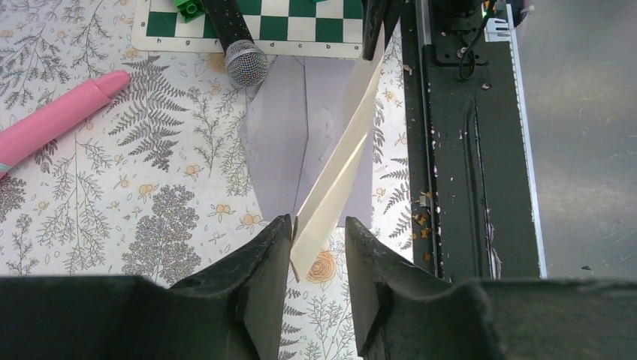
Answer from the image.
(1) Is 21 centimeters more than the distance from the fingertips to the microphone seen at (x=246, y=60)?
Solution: No
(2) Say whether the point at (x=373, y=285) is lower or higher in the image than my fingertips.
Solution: Lower
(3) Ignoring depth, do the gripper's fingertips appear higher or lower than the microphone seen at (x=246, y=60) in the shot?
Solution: Lower
